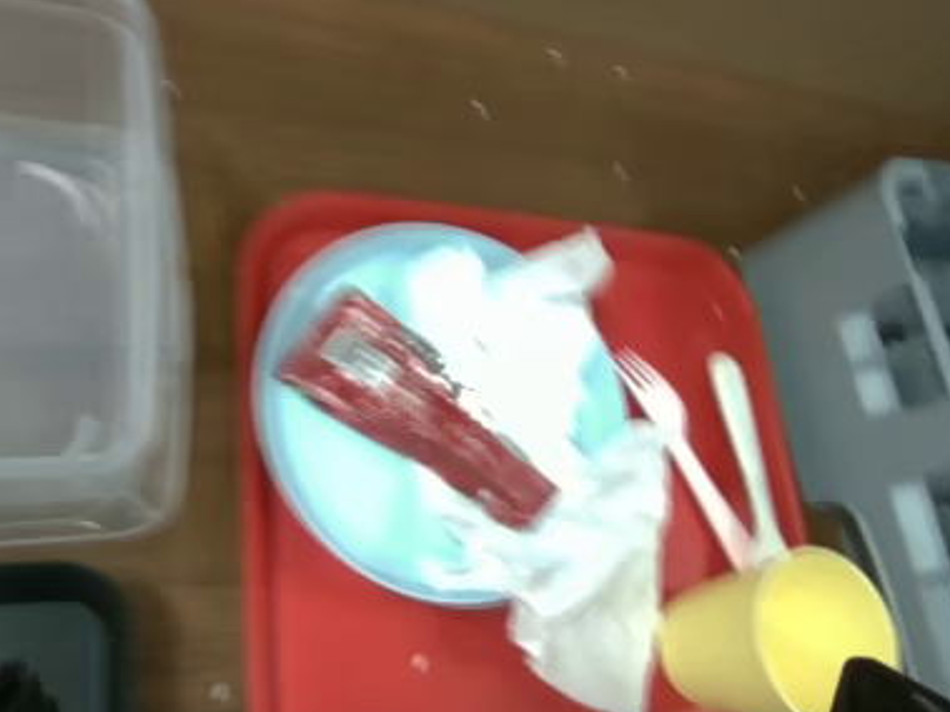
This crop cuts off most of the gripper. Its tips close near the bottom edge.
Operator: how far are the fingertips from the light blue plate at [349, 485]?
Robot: The gap is 27.4 cm.
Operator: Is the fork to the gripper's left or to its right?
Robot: Right for the fork.
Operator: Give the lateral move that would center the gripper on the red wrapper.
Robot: For the red wrapper: 3.4 cm left.
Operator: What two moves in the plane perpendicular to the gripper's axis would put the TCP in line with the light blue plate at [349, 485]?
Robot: Move 4.2 cm left and 11.8 cm down.
